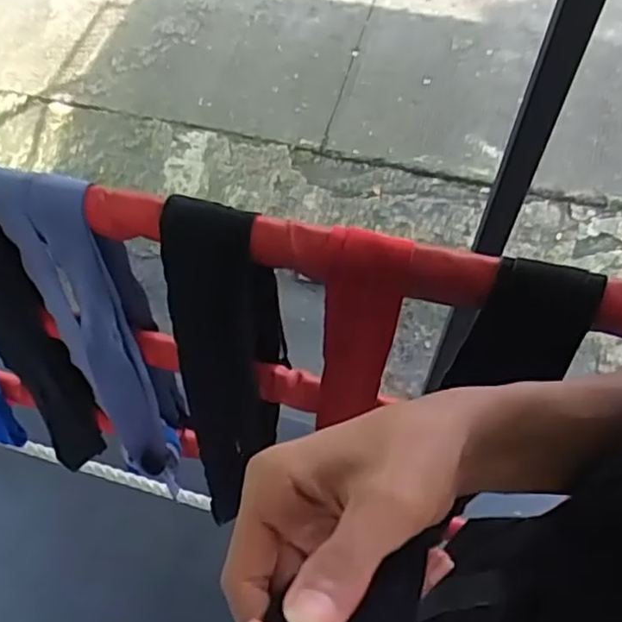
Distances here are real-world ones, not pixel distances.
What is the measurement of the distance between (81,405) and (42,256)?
0.334 metres

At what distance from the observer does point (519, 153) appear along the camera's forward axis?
0.896 m

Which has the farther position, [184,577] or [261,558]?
[184,577]

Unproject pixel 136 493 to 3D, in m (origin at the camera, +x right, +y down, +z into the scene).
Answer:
(-0.361, 0.377, 1.353)

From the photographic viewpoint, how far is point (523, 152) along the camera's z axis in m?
0.894

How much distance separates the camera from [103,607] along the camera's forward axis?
124.0 cm

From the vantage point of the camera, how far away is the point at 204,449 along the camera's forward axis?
0.910m

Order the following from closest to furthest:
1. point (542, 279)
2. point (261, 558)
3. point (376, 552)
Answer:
point (376, 552) → point (261, 558) → point (542, 279)

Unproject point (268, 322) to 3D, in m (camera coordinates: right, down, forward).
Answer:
(-0.044, 0.012, 0.698)

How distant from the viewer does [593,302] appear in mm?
479

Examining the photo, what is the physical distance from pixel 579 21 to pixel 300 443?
661mm

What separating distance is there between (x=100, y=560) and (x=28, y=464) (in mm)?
298

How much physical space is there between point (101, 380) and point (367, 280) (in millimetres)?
412

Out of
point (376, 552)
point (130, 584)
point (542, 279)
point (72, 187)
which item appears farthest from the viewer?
point (130, 584)

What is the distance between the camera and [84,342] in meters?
0.734

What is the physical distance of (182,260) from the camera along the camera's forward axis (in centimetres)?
60.0

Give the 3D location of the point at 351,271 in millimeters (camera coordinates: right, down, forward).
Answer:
(31, -30, 526)

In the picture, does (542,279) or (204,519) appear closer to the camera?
(542,279)

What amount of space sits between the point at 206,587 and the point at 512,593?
3.392 feet

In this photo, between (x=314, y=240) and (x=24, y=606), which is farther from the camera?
(x=24, y=606)

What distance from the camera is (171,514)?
1319mm

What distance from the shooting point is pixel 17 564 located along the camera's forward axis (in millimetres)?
1276
